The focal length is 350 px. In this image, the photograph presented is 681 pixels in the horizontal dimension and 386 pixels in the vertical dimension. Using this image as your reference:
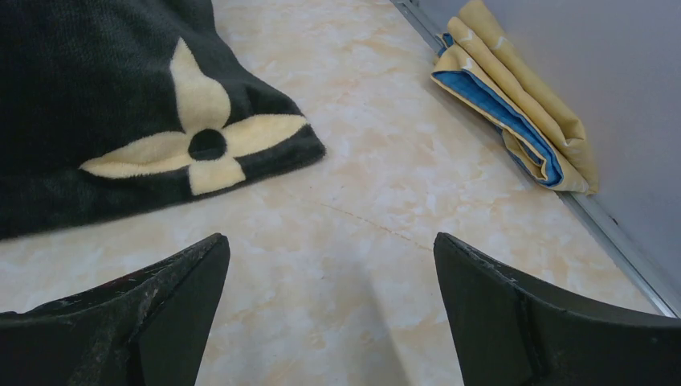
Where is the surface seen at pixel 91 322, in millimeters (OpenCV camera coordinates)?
(-48, 24, 66)

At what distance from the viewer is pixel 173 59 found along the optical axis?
0.801ft

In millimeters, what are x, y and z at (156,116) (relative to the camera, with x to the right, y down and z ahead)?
(-125, -53, 233)

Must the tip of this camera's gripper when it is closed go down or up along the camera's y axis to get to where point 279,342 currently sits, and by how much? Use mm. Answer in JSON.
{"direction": "down", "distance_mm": 64}

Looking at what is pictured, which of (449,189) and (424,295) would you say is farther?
(449,189)

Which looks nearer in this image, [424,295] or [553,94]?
[424,295]

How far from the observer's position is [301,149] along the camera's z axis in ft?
0.89

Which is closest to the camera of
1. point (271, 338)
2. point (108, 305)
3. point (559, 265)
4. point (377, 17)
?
point (108, 305)

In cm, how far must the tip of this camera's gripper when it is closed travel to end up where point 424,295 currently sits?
10.1

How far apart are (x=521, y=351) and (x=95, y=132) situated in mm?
250

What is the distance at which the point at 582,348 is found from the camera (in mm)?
60

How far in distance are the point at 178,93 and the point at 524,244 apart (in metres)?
0.26

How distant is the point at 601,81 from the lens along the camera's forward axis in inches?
10.96

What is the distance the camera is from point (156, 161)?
24.7 cm

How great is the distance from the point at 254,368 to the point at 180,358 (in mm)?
100

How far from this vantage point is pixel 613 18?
259mm

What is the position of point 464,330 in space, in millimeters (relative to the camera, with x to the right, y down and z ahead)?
(41, 45, 115)

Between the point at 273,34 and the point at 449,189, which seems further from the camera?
the point at 273,34

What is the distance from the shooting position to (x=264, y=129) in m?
0.28

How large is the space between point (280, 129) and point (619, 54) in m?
0.27

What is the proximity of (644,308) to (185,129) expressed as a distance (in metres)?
0.33

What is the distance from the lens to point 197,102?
0.25m

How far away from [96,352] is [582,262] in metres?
0.28

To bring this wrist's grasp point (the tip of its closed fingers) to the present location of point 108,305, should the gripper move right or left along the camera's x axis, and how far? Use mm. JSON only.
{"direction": "left", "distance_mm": 46}

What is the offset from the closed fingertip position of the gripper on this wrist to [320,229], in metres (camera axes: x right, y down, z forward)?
(-0.010, 0.004, 0.095)

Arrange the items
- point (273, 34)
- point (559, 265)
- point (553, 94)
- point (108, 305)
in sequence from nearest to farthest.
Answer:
point (108, 305) < point (559, 265) < point (553, 94) < point (273, 34)

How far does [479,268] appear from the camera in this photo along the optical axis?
10.6 centimetres
